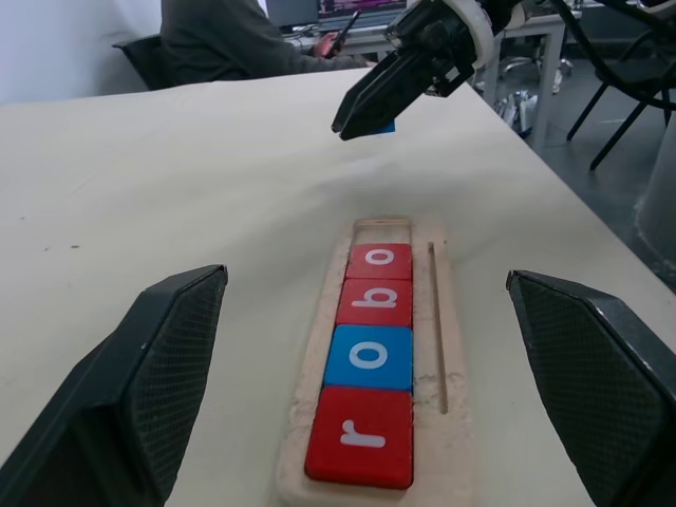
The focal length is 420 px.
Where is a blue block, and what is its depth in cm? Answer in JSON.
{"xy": [370, 356], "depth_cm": 14.6}
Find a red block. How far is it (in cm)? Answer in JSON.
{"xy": [362, 430], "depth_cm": 12.2}
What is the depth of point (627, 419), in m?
0.06
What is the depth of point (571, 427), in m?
0.08
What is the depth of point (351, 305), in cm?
17.1
